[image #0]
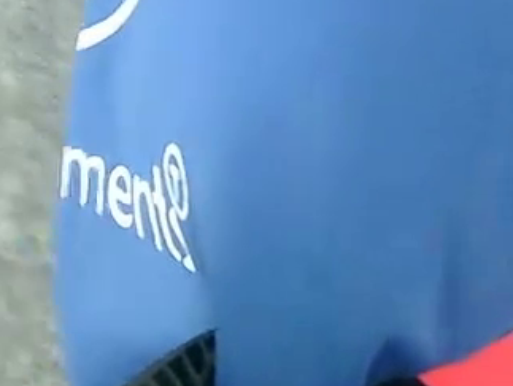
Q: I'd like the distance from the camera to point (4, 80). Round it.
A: 26 cm
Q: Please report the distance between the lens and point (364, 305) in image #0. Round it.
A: 11 cm
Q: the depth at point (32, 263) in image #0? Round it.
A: 27 cm
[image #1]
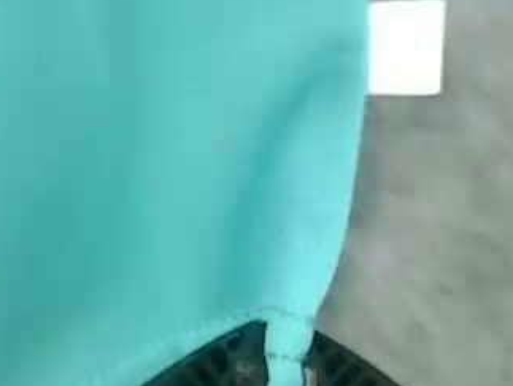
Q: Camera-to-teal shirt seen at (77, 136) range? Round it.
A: 12 cm
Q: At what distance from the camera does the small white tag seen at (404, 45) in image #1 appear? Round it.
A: 12 cm
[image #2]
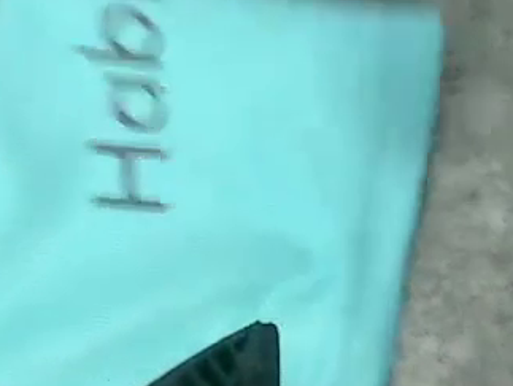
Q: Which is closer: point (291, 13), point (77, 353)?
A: Point (291, 13)
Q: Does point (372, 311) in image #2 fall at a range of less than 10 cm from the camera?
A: No
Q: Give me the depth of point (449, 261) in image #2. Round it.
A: 18 cm
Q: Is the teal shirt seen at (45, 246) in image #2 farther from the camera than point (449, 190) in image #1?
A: Yes
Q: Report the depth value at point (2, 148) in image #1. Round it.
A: 11 cm
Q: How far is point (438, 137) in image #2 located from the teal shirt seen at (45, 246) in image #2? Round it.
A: 11 cm
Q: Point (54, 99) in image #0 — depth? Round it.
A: 26 cm
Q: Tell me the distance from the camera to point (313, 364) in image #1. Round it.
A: 12 cm
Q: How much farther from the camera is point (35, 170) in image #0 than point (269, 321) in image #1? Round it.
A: 14 cm
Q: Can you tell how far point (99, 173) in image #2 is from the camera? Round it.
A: 19 cm
